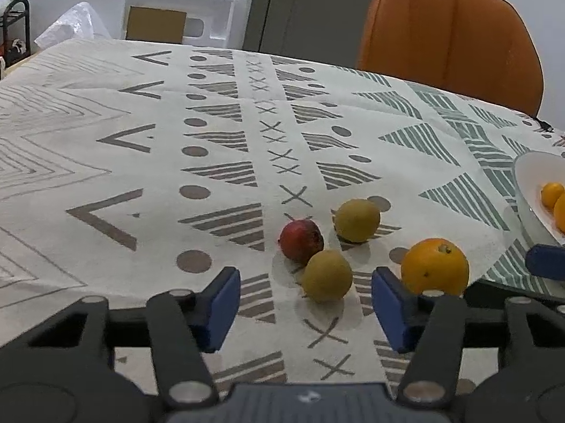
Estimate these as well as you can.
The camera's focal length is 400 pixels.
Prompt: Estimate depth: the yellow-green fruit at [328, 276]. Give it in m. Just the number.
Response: 0.193

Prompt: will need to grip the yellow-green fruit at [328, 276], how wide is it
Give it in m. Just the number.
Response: 0.025

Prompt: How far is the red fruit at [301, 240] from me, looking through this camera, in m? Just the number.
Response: 0.210

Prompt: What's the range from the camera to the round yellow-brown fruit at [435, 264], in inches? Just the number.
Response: 8.0

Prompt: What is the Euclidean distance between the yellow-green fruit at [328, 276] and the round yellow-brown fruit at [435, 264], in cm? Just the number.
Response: 5.9

